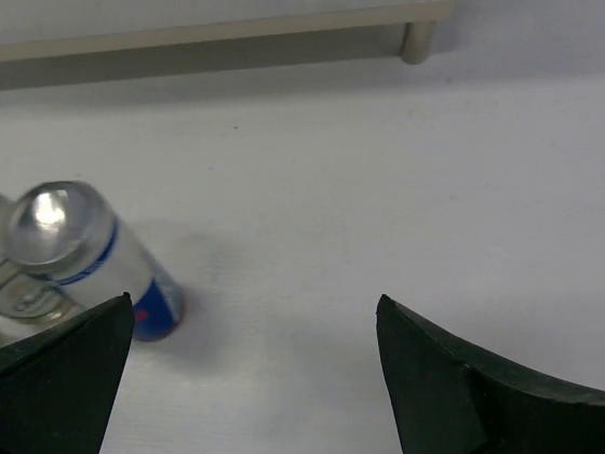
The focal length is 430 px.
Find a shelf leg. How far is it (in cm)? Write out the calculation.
Position in the image: (418, 35)
Endpoints: (413, 64), (421, 22)
Apparent span = √((421 − 413)² + (64 − 22)²) = 43 px
Physical span ≈ 3.9 cm
Depth = focal length × physical span ÷ apparent span = 430 × 3.9 ÷ 43 = 39.0 cm
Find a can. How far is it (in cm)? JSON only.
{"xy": [66, 237], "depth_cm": 19.3}
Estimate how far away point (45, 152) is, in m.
0.40
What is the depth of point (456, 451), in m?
0.09
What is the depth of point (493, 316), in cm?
28.8
